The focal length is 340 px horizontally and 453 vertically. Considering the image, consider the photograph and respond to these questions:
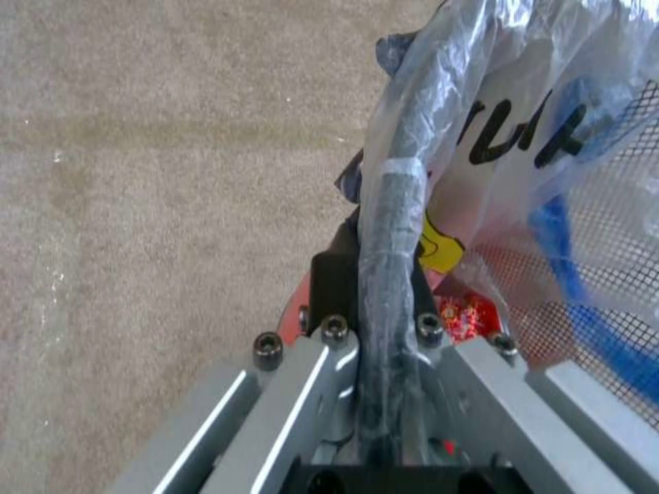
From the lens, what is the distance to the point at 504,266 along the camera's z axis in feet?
0.69

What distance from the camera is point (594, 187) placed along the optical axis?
0.567 feet

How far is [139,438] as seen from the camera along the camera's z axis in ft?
1.18

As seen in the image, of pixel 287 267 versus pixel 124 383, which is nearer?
pixel 124 383

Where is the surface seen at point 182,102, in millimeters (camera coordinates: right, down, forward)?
(-239, -175, 544)

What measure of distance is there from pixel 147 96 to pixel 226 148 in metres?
0.14

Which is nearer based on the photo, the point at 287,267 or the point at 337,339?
the point at 337,339

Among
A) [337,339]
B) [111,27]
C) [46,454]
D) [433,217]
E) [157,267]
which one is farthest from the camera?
[111,27]

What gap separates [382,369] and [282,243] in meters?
0.41

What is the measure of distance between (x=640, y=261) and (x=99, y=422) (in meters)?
0.47

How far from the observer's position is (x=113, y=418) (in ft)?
1.18

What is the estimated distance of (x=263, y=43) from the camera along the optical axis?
0.64m

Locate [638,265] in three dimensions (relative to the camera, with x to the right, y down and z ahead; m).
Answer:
(0.162, 0.008, 0.175)

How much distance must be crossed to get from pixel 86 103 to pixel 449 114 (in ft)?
1.92

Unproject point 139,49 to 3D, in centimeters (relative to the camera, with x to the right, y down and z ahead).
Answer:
(-32.7, -25.3, 57.4)

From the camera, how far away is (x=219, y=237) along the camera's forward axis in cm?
46.8

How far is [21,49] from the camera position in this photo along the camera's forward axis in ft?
1.73

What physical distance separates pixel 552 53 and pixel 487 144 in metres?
0.03

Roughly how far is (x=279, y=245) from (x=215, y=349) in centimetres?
13.9

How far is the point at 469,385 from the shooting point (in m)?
0.08

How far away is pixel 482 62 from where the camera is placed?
0.372 feet

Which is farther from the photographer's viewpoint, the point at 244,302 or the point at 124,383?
the point at 244,302

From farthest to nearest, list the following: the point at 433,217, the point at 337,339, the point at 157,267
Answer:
the point at 157,267 > the point at 433,217 > the point at 337,339
